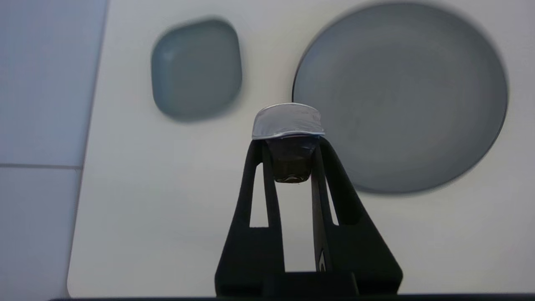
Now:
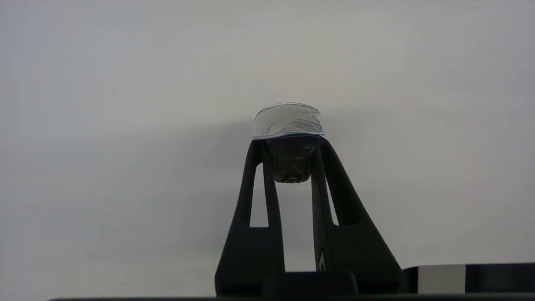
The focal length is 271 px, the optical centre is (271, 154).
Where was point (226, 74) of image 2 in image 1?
[287, 214]
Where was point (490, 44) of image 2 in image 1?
[431, 232]
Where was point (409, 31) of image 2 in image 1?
[387, 216]
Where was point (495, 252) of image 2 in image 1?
out of view
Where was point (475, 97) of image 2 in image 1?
[422, 259]
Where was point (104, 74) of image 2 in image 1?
[225, 197]
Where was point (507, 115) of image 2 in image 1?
[441, 275]
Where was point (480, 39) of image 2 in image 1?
[425, 229]
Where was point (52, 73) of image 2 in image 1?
[199, 190]
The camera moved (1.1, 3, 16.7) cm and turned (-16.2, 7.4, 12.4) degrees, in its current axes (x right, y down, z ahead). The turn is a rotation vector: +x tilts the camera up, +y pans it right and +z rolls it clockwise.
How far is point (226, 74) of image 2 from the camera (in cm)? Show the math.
Match in image 1: (287, 214)
Lens distortion: small
Corrected for the turn = (287, 214) rotated by (16.2, -7.4, -12.4) degrees = (256, 136)
Disparity in y = 136 - 74 = 62 px
Pixels from centre = 136 - 154 = -18 px
Depth = (focal length · move down - pixels from centre · move ahead) / disparity = (271 · 3 - (-18) · 16.7) / 62 = (813 - (-300.6)) / 62 = 1113.6 / 62 = 18.0 cm
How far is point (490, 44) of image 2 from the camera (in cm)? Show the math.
Match in image 1: (431, 232)
Lens distortion: small
Corrected for the turn = (431, 232) rotated by (16.2, -7.4, -12.4) degrees = (388, 122)
Disparity in x = 388 - 490 = -102 px
Pixels from centre = 388 - 271 = 117 px
Depth = (focal length · move right - pixels from centre · move ahead) / disparity = (271 · 1.1 - 117 · 16.7) / (-102) = (298.1 - 1953.9) / (-102) = -1655.8 / (-102) = 16.2 cm
